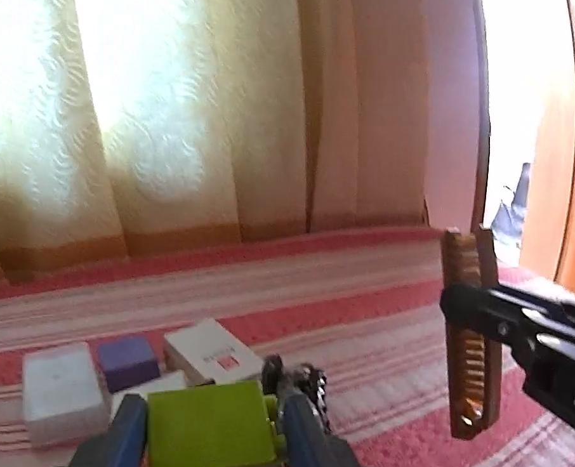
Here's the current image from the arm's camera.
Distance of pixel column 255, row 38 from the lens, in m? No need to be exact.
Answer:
Looks like 0.46 m.
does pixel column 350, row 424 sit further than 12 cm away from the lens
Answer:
yes
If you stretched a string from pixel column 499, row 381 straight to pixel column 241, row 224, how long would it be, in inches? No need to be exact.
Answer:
It's about 16 in.
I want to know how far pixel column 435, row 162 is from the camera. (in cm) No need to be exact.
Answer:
Approximately 73 cm.
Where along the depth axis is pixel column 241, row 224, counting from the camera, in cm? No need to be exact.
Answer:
Looks like 53 cm.
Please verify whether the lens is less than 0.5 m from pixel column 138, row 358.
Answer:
yes
